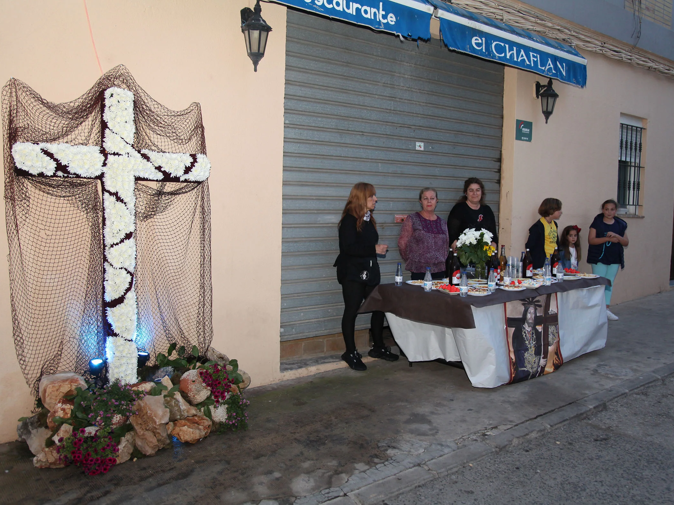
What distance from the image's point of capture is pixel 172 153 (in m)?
4.22

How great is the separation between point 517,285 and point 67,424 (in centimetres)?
402

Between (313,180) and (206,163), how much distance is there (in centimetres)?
155

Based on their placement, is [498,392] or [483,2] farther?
[483,2]

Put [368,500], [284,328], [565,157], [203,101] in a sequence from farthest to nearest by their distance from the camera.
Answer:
[565,157] → [284,328] → [203,101] → [368,500]

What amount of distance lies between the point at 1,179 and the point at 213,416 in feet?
7.41

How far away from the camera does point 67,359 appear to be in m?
4.13

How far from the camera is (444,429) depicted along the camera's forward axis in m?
4.13

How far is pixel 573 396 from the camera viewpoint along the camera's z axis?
4837 millimetres

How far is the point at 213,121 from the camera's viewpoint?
15.5 ft

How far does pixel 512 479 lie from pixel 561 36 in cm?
676

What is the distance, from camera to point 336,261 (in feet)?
18.2

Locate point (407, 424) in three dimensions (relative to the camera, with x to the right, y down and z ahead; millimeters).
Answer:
(552, 1353, 4233)

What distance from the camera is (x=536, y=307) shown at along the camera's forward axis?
5258 millimetres

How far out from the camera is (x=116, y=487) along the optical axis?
330 cm

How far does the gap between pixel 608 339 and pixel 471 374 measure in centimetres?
306

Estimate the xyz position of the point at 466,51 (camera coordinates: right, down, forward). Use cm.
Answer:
(139, -216, 576)

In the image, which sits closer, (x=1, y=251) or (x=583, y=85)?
(x=1, y=251)

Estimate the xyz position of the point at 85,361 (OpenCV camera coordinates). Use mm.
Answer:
(-1918, 833, 4152)

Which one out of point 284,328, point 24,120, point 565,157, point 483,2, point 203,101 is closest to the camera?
point 24,120

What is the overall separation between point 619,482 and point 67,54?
15.9ft

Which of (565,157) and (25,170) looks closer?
(25,170)

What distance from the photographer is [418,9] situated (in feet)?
17.2
